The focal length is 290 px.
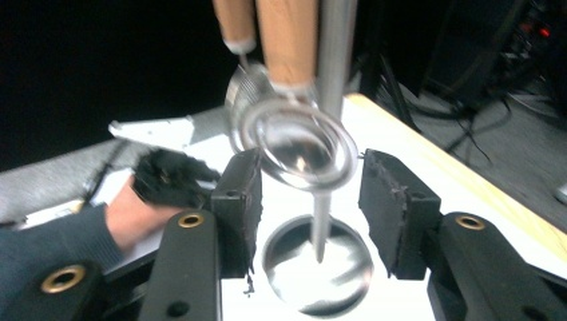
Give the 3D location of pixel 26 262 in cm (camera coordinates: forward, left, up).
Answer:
(30.0, 26.7, -10.7)

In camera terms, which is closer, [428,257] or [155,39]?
[428,257]

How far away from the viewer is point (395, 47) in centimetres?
145.5

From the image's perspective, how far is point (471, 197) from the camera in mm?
417

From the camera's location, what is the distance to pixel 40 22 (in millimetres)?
912

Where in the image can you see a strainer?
(294, 143)

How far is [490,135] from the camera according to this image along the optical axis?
142.7cm

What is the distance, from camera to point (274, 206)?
0.422 metres

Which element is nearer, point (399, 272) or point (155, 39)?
point (399, 272)

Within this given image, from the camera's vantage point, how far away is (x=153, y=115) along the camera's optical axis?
1.292m

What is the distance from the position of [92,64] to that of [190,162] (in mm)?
960

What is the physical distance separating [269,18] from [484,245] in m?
0.103

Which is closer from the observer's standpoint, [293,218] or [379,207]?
[379,207]

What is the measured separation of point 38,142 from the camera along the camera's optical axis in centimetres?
113.1

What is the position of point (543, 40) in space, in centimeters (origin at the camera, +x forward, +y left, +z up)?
(145.7, -131.2, 60.0)

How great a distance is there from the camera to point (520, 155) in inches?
52.27

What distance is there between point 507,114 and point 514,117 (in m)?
0.033

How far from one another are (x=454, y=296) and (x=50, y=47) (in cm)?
127.9
